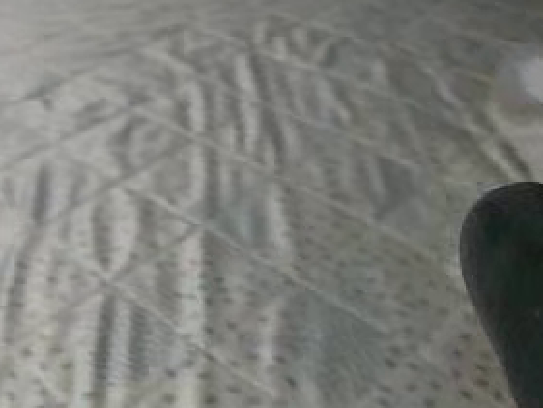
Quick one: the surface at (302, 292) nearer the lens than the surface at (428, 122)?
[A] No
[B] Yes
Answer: B
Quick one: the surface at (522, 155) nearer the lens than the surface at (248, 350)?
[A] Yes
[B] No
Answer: B
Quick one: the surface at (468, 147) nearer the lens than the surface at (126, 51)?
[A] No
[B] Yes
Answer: B
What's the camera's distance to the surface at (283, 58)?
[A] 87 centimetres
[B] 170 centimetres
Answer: A
